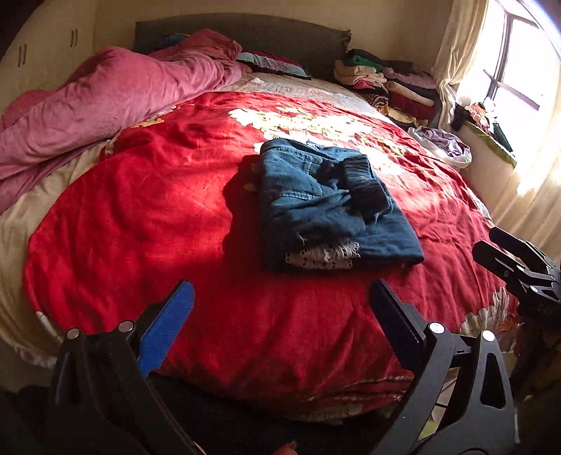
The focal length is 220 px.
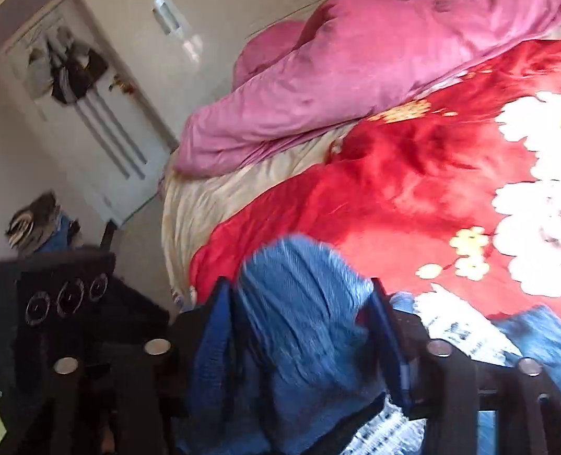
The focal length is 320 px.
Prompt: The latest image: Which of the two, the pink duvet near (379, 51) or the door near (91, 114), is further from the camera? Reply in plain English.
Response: The door is the more distant one.

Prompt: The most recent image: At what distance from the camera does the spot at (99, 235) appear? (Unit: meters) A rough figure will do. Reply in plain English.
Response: About 2.56 m.

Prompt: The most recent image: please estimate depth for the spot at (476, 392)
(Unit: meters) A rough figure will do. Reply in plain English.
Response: Around 0.06 m.

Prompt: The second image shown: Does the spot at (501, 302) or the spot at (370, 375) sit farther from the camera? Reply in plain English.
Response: That's the spot at (501, 302).

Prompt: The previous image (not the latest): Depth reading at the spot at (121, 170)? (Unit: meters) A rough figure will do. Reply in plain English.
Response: 0.22 m.

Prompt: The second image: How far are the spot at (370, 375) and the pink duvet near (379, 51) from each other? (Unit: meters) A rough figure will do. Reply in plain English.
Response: About 0.48 m apart.

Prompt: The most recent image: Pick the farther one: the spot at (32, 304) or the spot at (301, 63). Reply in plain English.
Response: The spot at (301, 63), I'd say.

